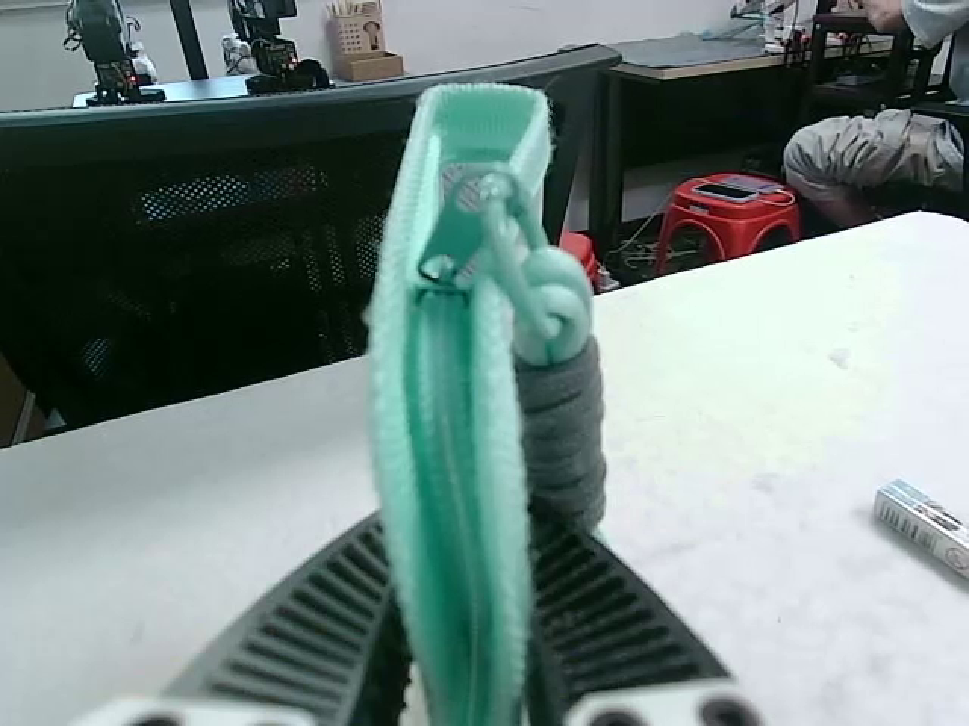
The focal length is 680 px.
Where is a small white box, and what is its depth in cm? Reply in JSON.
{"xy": [924, 524], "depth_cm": 33.1}
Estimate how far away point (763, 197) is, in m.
1.88
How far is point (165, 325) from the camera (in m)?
0.54
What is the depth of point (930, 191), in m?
1.62
